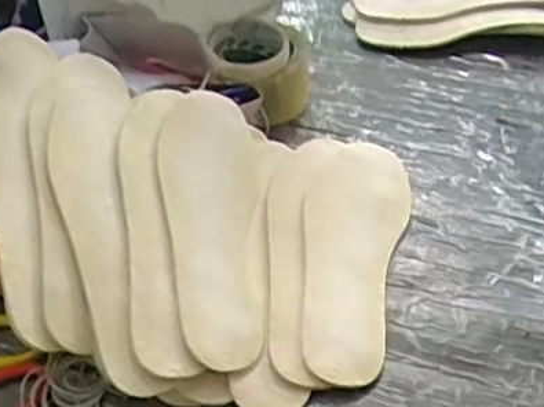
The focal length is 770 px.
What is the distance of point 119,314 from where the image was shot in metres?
0.565

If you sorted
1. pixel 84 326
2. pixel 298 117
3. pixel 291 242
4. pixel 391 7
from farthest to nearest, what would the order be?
pixel 391 7 → pixel 298 117 → pixel 291 242 → pixel 84 326

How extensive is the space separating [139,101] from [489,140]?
1.147 feet

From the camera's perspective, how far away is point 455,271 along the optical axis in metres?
0.662

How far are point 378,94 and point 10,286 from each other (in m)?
0.439

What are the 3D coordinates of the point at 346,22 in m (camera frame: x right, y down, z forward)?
(0.086, -0.210, 0.895)

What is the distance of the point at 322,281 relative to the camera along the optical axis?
2.109 ft

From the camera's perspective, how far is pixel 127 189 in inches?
24.15

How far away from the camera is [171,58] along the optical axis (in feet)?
2.632

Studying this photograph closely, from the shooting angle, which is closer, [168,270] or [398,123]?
[168,270]

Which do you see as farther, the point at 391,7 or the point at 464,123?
the point at 391,7

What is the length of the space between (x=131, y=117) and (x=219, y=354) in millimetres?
215

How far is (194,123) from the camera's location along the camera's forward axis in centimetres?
67.1

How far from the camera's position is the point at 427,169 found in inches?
29.27

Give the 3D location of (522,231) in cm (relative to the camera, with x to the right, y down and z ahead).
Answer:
(22.5, 2.5, 68.7)

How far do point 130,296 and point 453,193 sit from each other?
12.81 inches

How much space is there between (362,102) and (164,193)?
0.897 feet

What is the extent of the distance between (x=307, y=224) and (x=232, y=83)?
16.6 cm

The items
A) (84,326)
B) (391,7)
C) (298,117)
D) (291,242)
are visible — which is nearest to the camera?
(84,326)

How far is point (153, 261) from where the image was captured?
592 mm

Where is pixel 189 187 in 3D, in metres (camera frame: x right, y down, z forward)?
(-0.068, -0.013, 0.639)

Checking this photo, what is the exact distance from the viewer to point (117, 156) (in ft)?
2.058

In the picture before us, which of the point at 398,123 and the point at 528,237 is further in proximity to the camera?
the point at 398,123
